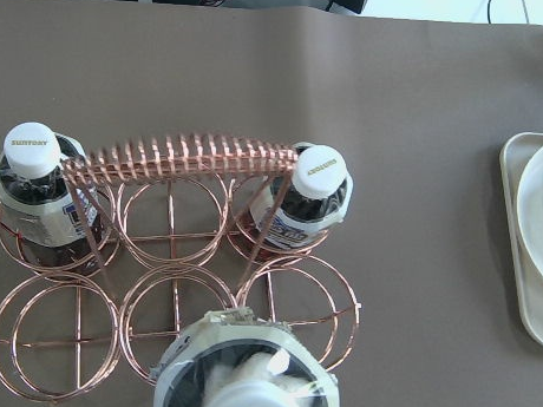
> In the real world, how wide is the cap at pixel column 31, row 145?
2.9 centimeters
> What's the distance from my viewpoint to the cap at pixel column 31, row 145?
32.0 centimeters
